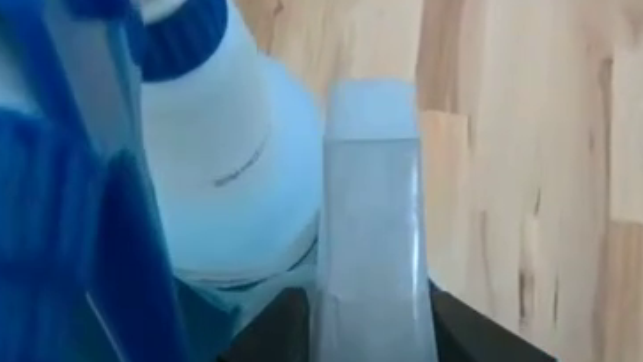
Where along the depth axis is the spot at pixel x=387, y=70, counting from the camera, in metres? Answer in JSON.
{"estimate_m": 0.392}
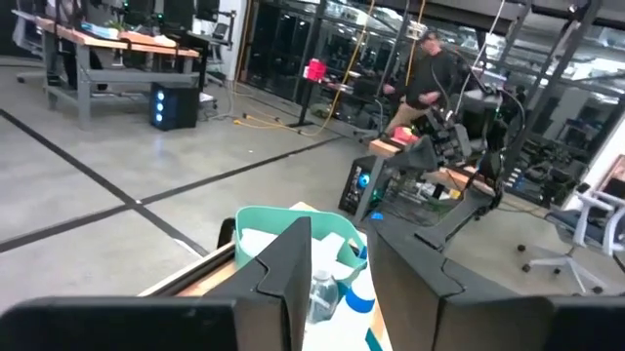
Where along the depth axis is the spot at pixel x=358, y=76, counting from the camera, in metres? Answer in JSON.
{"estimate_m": 4.804}
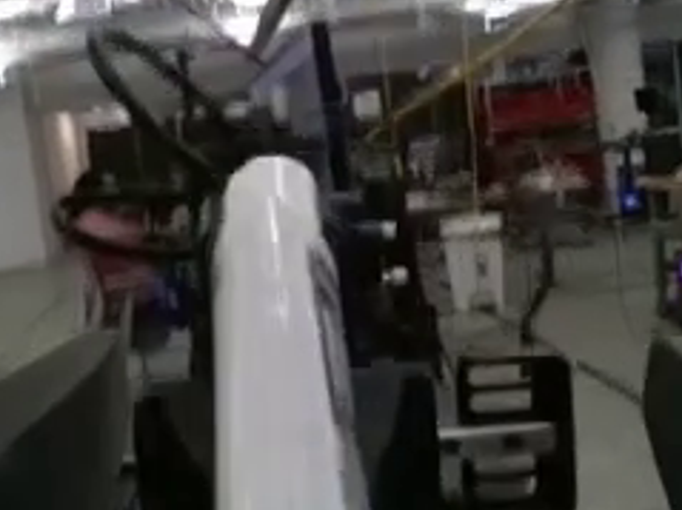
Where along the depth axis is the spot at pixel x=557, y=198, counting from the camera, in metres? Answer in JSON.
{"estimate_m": 6.218}
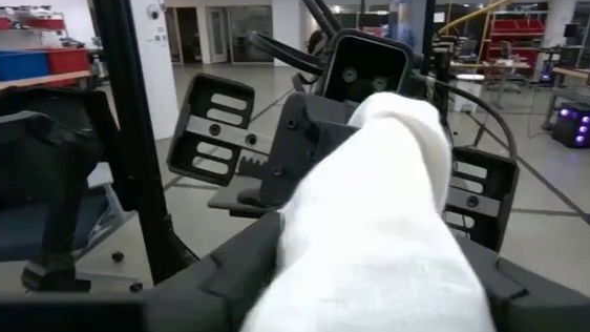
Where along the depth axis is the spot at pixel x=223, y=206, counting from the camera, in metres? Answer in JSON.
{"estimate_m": 1.060}
